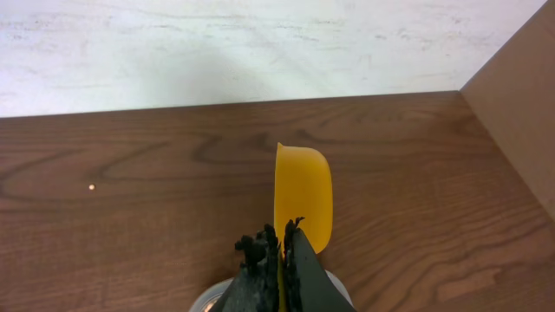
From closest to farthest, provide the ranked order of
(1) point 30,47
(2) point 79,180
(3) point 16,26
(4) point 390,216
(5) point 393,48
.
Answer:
(3) point 16,26 → (1) point 30,47 → (2) point 79,180 → (4) point 390,216 → (5) point 393,48

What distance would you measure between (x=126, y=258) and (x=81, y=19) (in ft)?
0.89

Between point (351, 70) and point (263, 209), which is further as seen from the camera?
point (351, 70)

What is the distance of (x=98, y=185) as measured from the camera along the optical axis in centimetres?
36.1

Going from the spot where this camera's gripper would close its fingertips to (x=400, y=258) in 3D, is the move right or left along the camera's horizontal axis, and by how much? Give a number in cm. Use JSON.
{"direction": "right", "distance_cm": 17.3}

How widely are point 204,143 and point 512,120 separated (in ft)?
1.81

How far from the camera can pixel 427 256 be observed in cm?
39.6

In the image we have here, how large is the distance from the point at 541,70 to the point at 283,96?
0.43 m

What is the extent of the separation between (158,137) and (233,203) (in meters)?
0.15

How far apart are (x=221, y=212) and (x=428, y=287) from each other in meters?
0.29

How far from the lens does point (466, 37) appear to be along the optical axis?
1.561ft

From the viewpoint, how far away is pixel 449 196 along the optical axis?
0.46m

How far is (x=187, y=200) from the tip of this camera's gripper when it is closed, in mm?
303

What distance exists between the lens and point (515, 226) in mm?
450

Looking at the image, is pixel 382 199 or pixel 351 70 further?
pixel 351 70

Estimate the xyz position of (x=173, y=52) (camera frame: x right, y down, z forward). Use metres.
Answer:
(-0.131, -0.133, 0.365)

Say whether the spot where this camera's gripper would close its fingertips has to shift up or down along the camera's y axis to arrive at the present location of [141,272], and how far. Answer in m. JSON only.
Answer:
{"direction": "down", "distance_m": 0.100}

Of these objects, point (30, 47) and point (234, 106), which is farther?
point (234, 106)

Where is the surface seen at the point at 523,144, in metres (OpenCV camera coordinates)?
(0.448, -0.018, 0.501)

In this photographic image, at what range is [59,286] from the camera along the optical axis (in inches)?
11.73

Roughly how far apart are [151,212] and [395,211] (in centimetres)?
34.6

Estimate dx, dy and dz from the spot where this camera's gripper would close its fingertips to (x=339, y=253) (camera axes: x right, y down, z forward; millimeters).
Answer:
(87, 97, 280)

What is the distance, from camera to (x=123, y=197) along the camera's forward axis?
36.0 centimetres

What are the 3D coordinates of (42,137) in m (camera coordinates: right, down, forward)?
(-0.317, -0.023, 0.381)

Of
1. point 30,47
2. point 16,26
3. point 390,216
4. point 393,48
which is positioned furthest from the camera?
point 393,48

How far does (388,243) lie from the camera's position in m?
0.40

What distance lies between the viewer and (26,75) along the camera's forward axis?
340 mm
